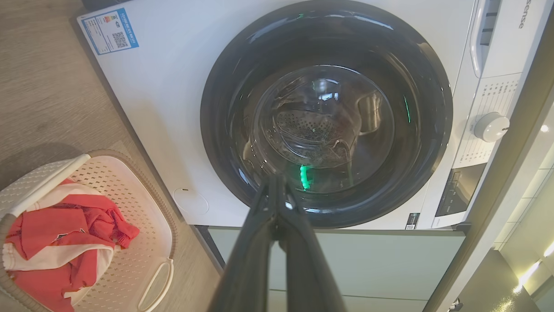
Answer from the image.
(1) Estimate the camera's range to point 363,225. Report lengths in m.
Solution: Approx. 0.609m
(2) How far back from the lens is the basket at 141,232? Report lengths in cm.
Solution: Approx. 50.9cm
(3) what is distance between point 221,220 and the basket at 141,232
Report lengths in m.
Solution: Approx. 0.234m
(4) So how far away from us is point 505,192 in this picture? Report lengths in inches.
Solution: Approx. 17.7in
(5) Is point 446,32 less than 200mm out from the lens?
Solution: No
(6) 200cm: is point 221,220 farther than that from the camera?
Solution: No
